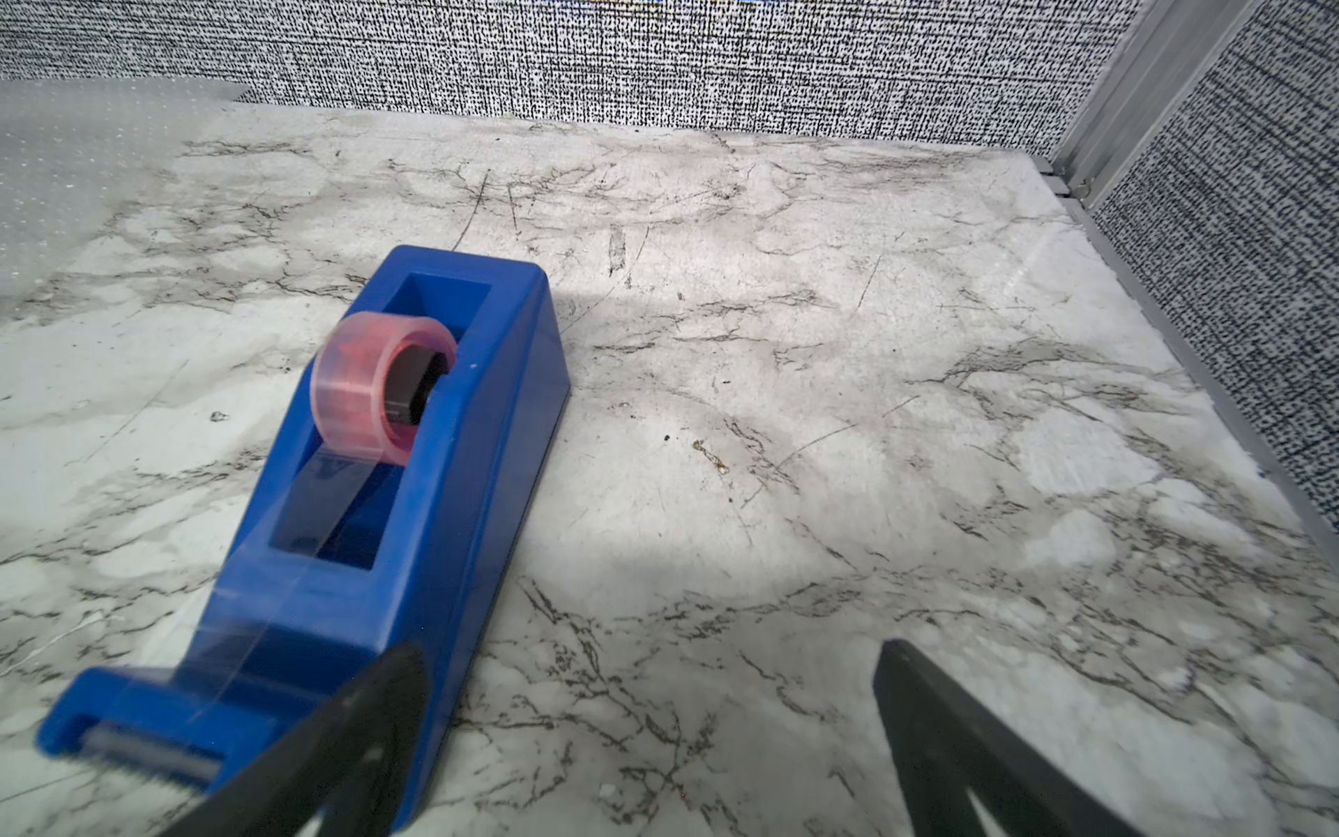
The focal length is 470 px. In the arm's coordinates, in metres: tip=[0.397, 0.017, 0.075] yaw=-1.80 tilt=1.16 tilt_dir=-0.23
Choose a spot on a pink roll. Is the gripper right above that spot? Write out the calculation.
Pink roll: pixel (360, 350)
Spot straight below the gripper: (653, 726)
Error right in the image: about -0.082 m
Error up in the image: about 0.069 m
Image right, in the arm's axes = (cos(yaw), sin(yaw)) = (cos(-1.80), sin(-1.80)) = (-0.227, -0.974)
Image up, in the arm's axes = (-sin(yaw), cos(yaw)) = (0.974, -0.227)
Move = error right * image right + error up * image up = -0.082 * (-0.227, -0.974) + 0.069 * (0.974, -0.227) = (0.086, 0.064) m
Goal = tip + move = (0.397, 0.017) + (0.086, 0.064) = (0.483, 0.081) m
Distance to move = sqrt(0.086^2 + 0.064^2) = 0.107 m
Lined up (within 0.02 m)? 0.107 >= 0.02, so no
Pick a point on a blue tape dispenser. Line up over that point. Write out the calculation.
Blue tape dispenser: pixel (462, 367)
Spot straight below the gripper: (653, 726)
Error right in the image: about -0.058 m
Error up in the image: about 0.073 m
Image right, in the arm's axes = (cos(yaw), sin(yaw)) = (cos(-1.80), sin(-1.80)) = (-0.227, -0.974)
Image up, in the arm's axes = (-sin(yaw), cos(yaw)) = (0.974, -0.227)
Move = error right * image right + error up * image up = -0.058 * (-0.227, -0.974) + 0.073 * (0.974, -0.227) = (0.084, 0.040) m
Goal = tip + move = (0.397, 0.017) + (0.084, 0.040) = (0.481, 0.057) m
Distance to move = sqrt(0.084^2 + 0.040^2) = 0.093 m
Lined up before the move (within 0.02 m)? 0.093 >= 0.02, so no
